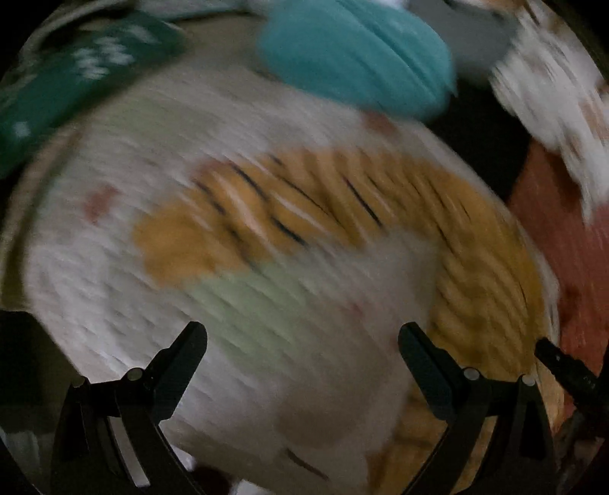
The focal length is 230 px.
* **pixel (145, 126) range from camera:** 20.5 centimetres.
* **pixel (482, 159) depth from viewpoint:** 43.0 centimetres.
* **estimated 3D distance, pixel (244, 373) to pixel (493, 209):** 52.9 centimetres.
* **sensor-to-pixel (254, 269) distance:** 19.7 centimetres.
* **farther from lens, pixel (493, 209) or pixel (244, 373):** Pixel (493, 209).
